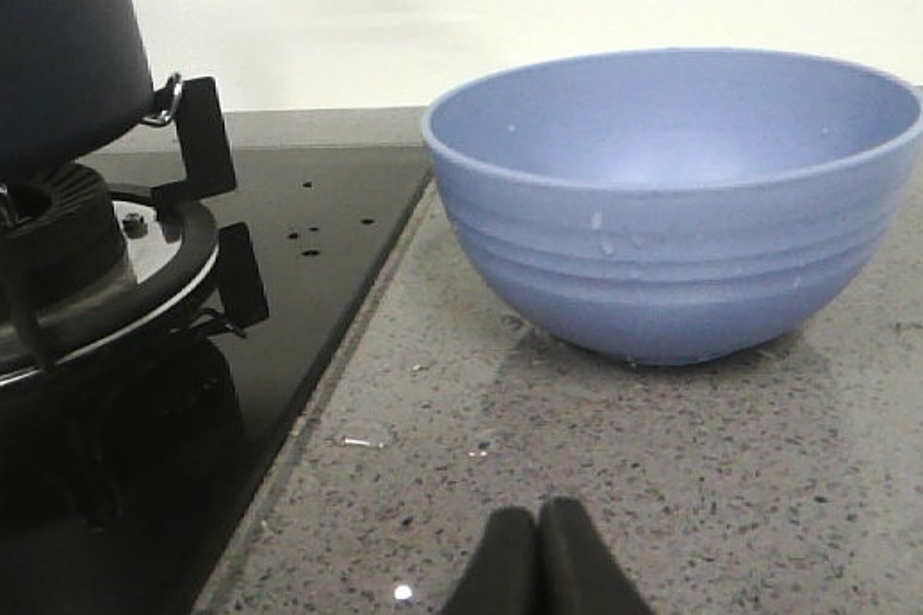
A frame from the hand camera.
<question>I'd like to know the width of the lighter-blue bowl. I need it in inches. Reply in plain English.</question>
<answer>About 4.7 inches, judging by the image.</answer>
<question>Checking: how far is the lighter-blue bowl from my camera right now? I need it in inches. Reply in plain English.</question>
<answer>Somewhere near 7.9 inches.</answer>
